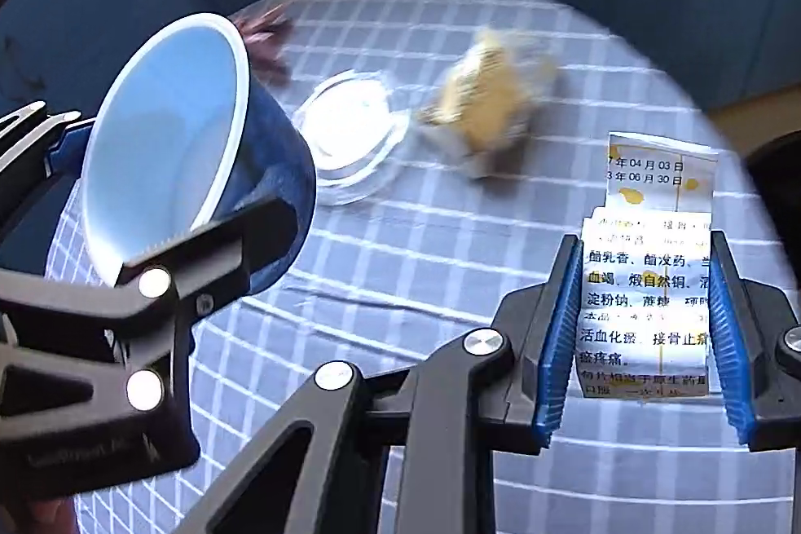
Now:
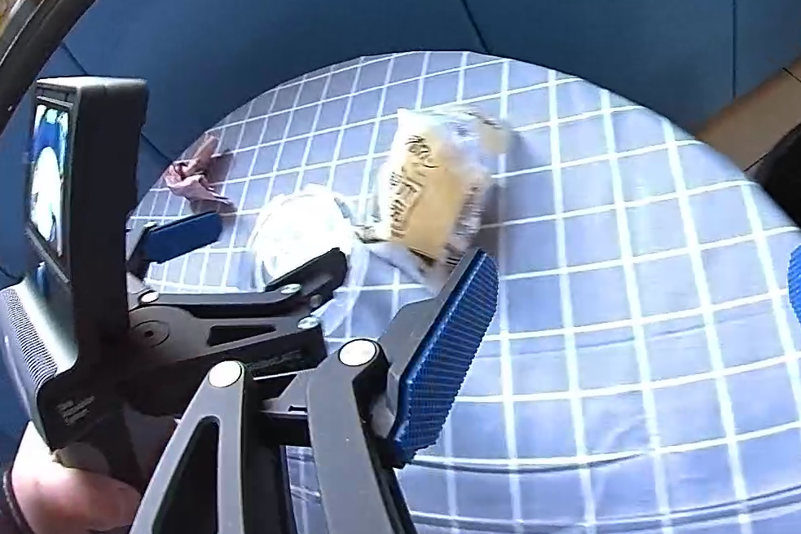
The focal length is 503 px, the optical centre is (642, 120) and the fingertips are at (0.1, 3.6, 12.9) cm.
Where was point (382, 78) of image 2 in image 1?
out of view
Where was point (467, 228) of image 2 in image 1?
[511, 132]
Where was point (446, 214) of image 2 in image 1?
[499, 117]
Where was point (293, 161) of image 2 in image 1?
[357, 44]
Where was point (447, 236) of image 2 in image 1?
[495, 134]
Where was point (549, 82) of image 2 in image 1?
[602, 36]
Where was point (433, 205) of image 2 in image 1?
[492, 107]
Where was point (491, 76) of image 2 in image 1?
[554, 18]
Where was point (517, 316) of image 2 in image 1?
[535, 209]
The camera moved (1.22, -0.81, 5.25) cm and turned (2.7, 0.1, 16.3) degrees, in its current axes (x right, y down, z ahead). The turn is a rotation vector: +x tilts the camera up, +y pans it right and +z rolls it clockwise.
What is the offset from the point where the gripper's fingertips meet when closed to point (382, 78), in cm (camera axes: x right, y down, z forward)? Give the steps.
Match in image 1: out of view, so can't triangulate
Depth ≈ 28.3 cm
Right of the camera ≈ -16.2 cm
Down from the camera ≈ -2.6 cm
From the fingertips = (right, down, depth) − fingertips = (-16.2, -2.6, 28.3) − (0.1, 3.6, 12.9) = (-16.3, -6.2, 15.4) cm
Between the fingers? no
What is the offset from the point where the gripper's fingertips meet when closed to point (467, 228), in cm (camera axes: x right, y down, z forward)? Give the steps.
Match in image 1: (511, 132)
Lens distortion: too large to triangulate
Depth ≈ 19.5 cm
Right of the camera ≈ -7.2 cm
Down from the camera ≈ 4.5 cm
From the fingertips = (right, down, depth) − fingertips = (-7.2, 4.5, 19.5) − (0.1, 3.6, 12.9) = (-7.3, 0.9, 6.6) cm
Between the fingers? no
